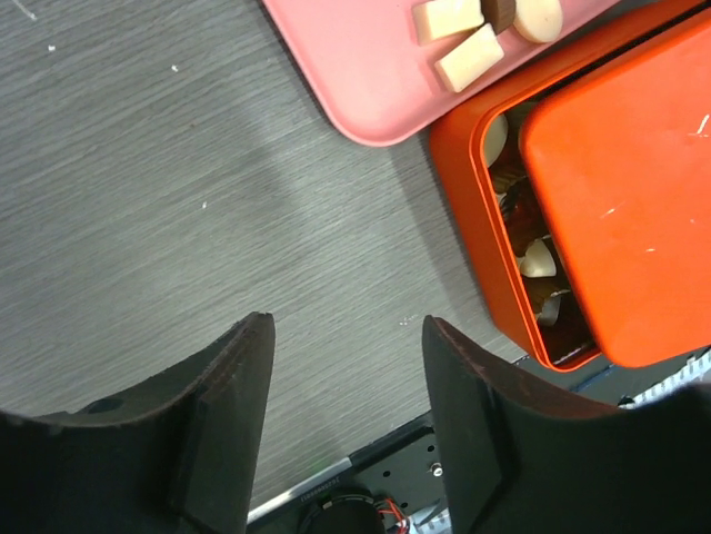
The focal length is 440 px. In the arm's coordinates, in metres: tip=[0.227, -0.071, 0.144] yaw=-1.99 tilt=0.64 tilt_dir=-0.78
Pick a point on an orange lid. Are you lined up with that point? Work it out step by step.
Orange lid: pixel (616, 147)
Spot straight below the gripper: (295, 240)
Error right in the image: about 0.163 m
Error up in the image: about 0.057 m
Image right, in the arm's axes = (cos(yaw), sin(yaw)) = (cos(-1.99), sin(-1.99)) = (-0.407, -0.913)
Image up, in the arm's axes = (-sin(yaw), cos(yaw)) = (0.913, -0.407)
Move = error right * image right + error up * image up = 0.163 * (-0.407, -0.913) + 0.057 * (0.913, -0.407) = (-0.014, -0.172) m
Target = tip + move = (0.227, -0.071) + (-0.014, -0.172) = (0.213, -0.243) m
Length of the move = sqrt((-0.014)^2 + (-0.172)^2) = 0.173 m
Lined up (within 0.02 m)? 0.173 >= 0.02, so no
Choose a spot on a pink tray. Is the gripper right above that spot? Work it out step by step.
Pink tray: pixel (371, 77)
Spot straight below the gripper: (295, 240)
Error right in the image: about 0.046 m
Error up in the image: about 0.095 m
Image right, in the arm's axes = (cos(yaw), sin(yaw)) = (cos(-1.99), sin(-1.99)) = (-0.407, -0.913)
Image up, in the arm's axes = (-sin(yaw), cos(yaw)) = (0.913, -0.407)
Move = error right * image right + error up * image up = 0.046 * (-0.407, -0.913) + 0.095 * (0.913, -0.407) = (0.068, -0.081) m
Target = tip + move = (0.227, -0.071) + (0.068, -0.081) = (0.295, -0.152) m
Length of the move = sqrt(0.068^2 + (-0.081)^2) = 0.106 m
Lined up (within 0.02 m)? 0.106 >= 0.02, so no
